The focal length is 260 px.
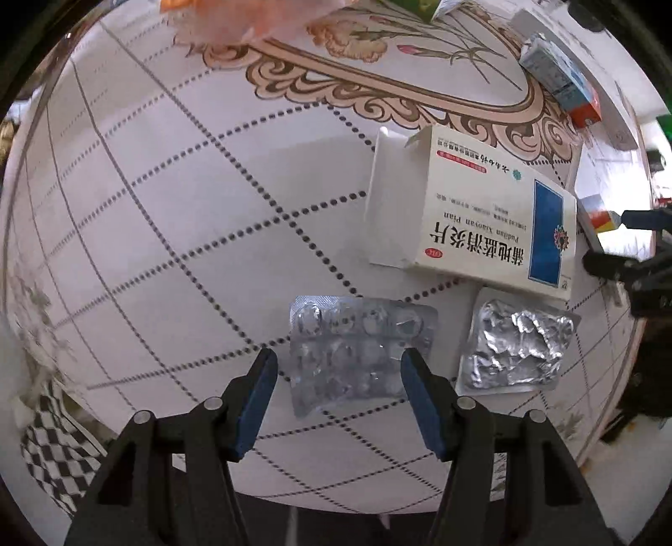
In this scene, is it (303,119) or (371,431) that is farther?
(371,431)

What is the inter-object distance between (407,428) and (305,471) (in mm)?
72

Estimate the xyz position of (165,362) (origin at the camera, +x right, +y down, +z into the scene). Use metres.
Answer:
(-0.100, 0.044, 0.121)

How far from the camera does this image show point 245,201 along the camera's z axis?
0.115 m

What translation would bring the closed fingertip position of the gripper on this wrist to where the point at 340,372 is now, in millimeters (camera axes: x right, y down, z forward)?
(2, 9, -6)

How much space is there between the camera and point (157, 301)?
11.6 cm

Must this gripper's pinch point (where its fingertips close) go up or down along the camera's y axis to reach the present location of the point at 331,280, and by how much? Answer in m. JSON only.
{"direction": "up", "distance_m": 0.037}

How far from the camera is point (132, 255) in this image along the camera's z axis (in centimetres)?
11.2

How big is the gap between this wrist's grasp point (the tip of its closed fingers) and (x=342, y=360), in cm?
0.7

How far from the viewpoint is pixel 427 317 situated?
0.129 m

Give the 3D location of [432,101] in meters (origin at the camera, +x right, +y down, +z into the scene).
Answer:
(0.057, -0.110, 0.118)

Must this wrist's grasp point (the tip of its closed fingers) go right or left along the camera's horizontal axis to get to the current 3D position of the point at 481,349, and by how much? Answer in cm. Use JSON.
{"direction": "right", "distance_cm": 8.5}

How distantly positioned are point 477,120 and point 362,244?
0.115 m

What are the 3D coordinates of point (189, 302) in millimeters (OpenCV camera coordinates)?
(-76, 9, 118)

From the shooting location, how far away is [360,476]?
0.139 metres

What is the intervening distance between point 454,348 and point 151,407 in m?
0.194

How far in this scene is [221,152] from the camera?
0.361 feet

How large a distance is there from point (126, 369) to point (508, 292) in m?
0.243

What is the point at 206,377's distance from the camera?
0.406 ft

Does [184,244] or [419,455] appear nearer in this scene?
[184,244]

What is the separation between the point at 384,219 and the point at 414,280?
34 mm

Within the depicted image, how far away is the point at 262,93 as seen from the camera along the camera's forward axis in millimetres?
108

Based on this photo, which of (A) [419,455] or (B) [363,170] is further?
(A) [419,455]

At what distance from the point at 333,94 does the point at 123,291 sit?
0.163 m

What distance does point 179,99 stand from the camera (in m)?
0.102
